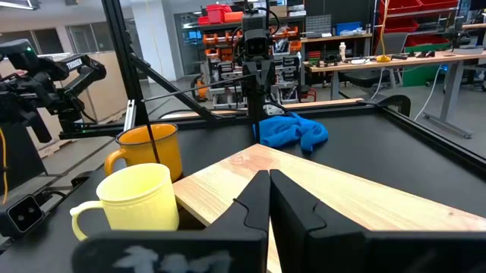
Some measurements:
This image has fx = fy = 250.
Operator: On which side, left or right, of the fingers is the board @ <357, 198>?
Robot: right
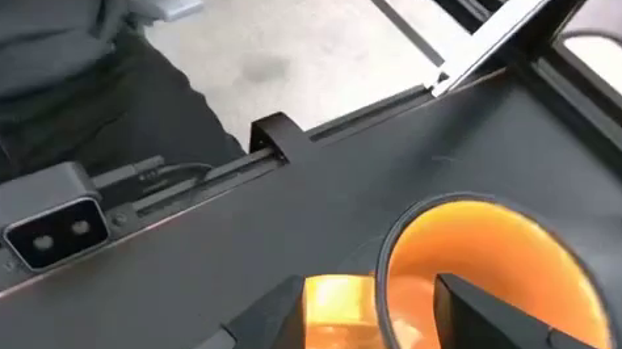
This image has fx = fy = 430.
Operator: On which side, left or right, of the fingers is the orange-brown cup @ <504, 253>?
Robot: right
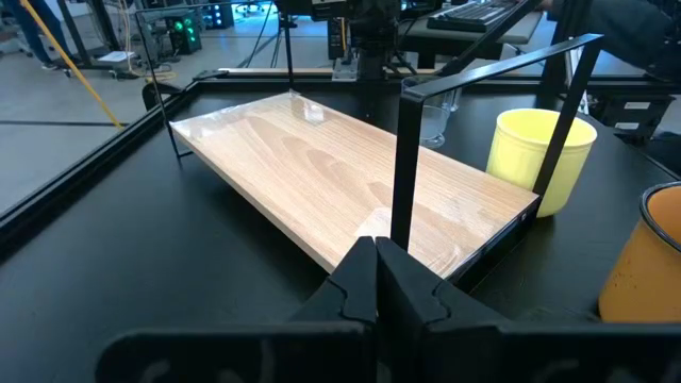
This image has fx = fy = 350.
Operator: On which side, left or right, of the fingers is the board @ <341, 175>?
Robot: left
